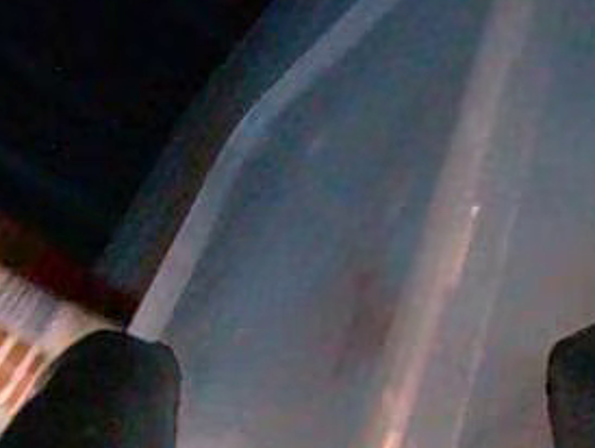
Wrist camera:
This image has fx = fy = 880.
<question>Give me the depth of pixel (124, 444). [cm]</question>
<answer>7.6</answer>
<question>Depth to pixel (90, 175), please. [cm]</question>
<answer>89.5</answer>
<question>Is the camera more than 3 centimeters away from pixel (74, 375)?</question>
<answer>Yes.</answer>
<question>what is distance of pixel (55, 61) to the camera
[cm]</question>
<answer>90.8</answer>
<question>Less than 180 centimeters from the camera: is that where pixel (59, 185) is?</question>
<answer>Yes.</answer>
